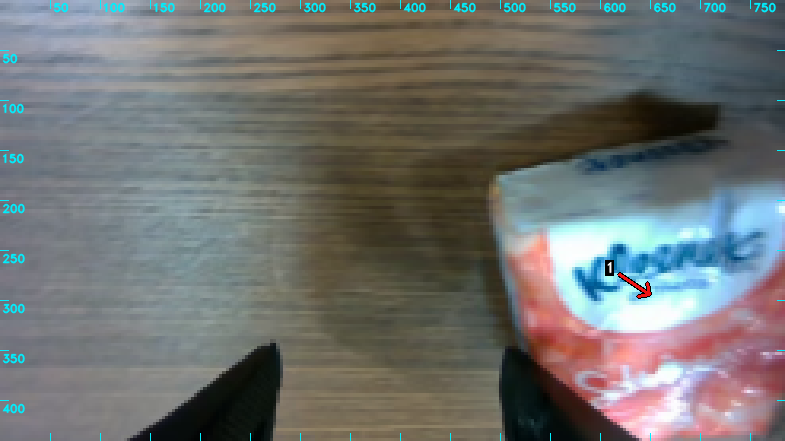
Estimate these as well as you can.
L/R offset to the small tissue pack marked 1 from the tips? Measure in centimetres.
Right: 5.2 cm

